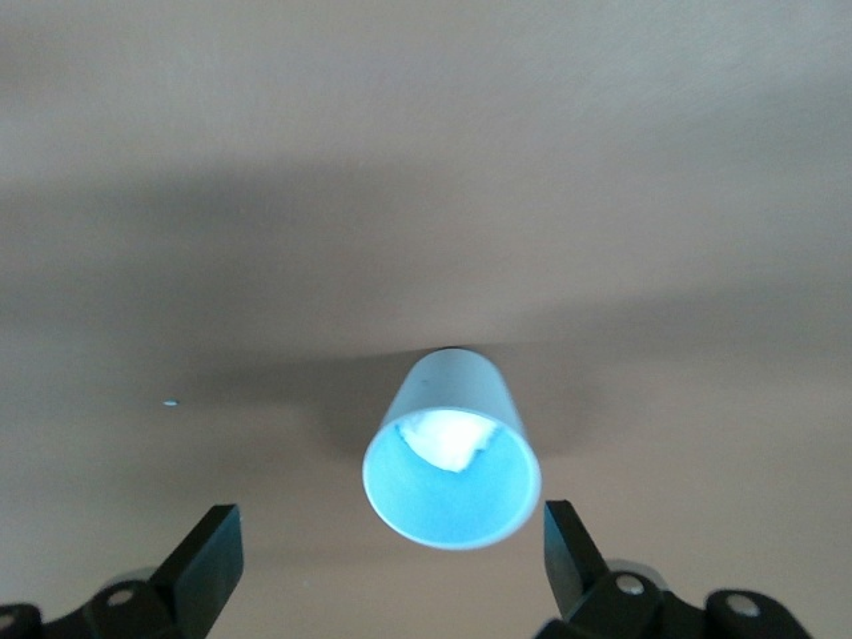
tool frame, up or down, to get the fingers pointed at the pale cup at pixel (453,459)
down
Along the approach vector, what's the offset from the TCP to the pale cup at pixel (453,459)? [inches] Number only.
4.5
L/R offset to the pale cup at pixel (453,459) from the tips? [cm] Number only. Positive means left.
-2.5
